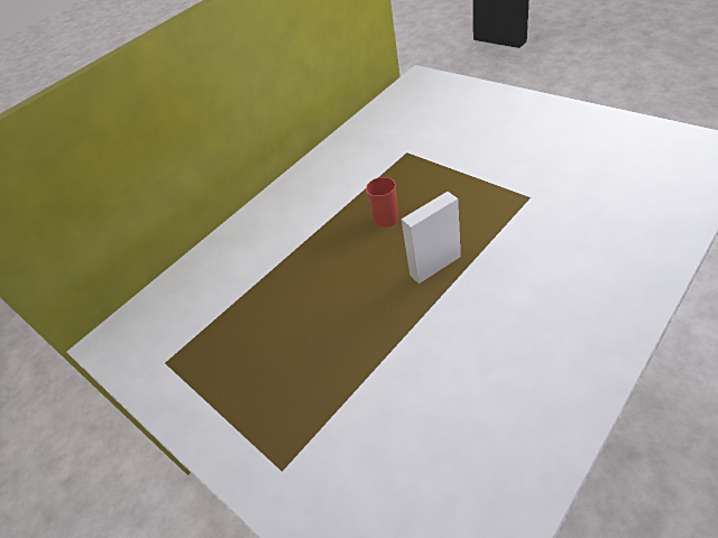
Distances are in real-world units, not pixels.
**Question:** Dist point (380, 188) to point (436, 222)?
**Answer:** approximately 0.202 metres

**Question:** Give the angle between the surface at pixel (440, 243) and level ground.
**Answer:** approximately 90°

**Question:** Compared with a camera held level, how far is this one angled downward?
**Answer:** approximately 47°

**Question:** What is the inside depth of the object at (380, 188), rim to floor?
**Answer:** approximately 0.075 metres

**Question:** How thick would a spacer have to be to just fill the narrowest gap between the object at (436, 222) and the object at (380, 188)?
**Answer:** approximately 0.120 metres

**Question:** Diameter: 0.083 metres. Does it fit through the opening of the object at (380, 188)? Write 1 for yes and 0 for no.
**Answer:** 0

